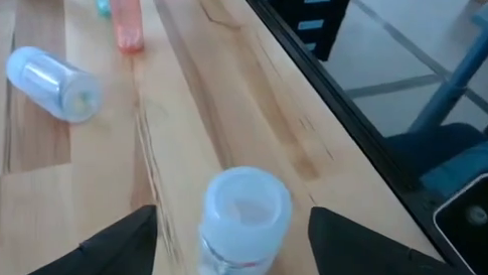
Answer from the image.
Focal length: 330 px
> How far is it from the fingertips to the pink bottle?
20.2 cm
